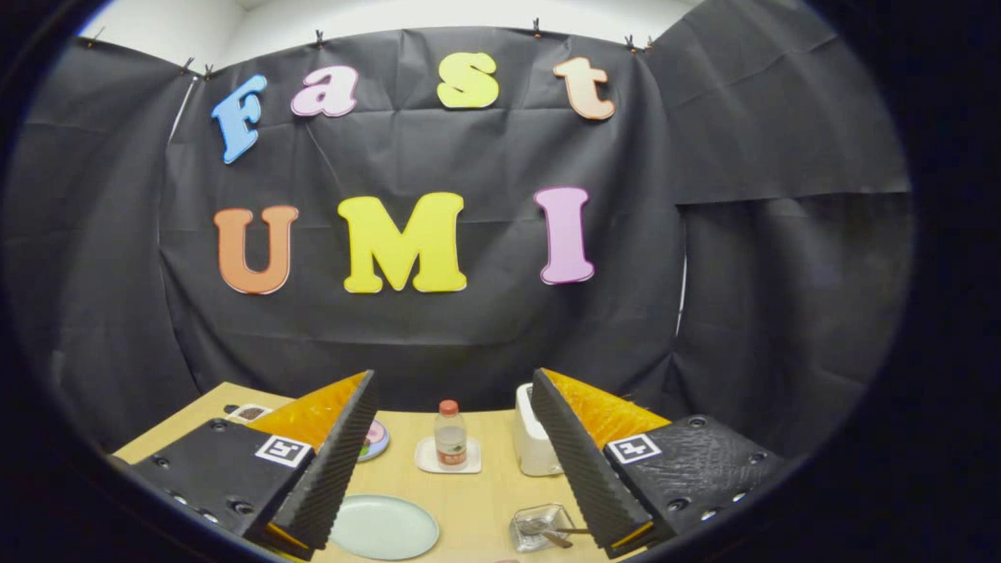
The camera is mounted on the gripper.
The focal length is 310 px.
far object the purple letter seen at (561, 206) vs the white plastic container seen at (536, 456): purple letter
